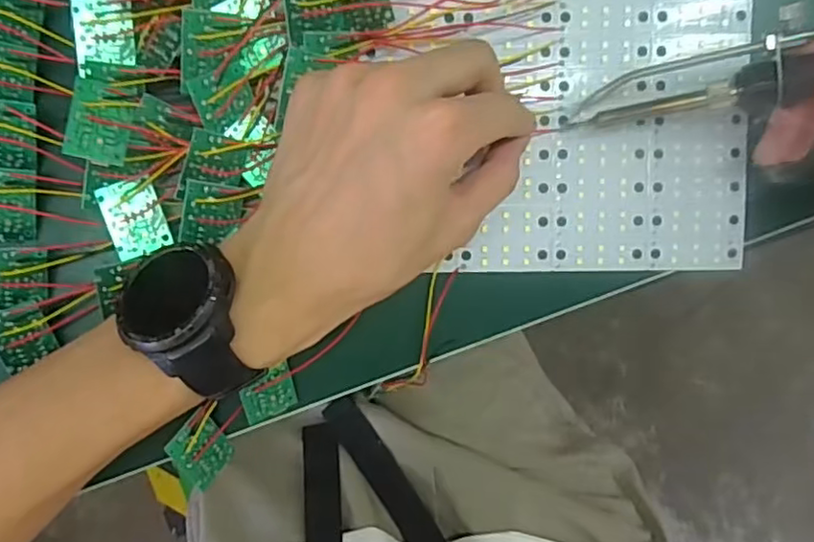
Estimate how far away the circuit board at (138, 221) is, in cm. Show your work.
Edge pixels: (119, 181), (147, 255)
Real size ≈ 3.6 cm
Apparent size = √((147 - 119)² + (255 - 181)²) = 79 px
Focal length ≈ 640 px
Depth = focal length × real size / apparent size = 640 × 3.6 / 79 = 29.2 cm
